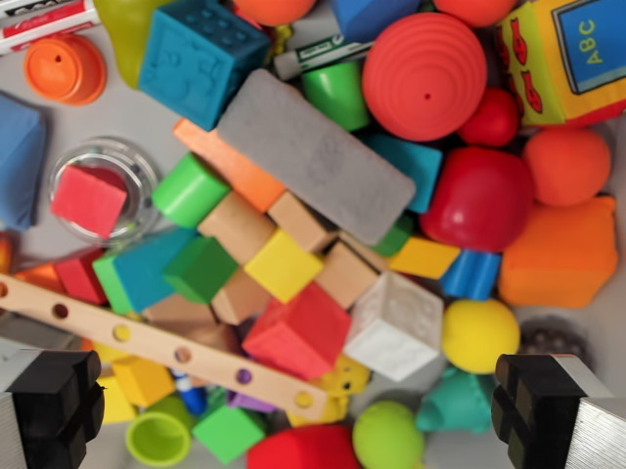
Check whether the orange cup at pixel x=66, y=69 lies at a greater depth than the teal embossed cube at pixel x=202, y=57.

Yes

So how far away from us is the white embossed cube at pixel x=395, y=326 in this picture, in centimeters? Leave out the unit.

35.9

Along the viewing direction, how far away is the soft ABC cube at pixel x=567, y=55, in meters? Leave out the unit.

0.303

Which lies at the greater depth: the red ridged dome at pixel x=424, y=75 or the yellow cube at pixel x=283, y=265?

yellow cube

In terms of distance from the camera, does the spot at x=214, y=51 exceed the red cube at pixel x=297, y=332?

No

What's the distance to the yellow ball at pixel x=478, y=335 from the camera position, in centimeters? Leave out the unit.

38.7

